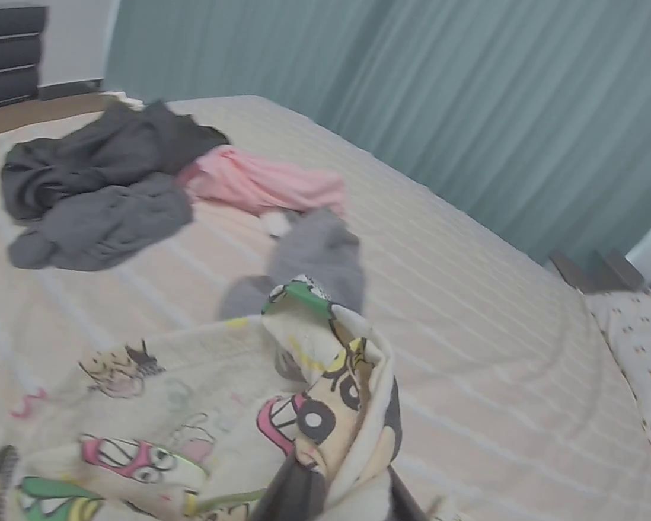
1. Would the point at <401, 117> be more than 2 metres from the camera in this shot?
No
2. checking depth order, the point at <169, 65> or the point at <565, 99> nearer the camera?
point at <565, 99>
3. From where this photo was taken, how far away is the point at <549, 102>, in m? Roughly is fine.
1.07
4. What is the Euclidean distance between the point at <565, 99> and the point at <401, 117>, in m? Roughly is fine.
0.76
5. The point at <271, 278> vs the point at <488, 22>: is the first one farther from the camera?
No
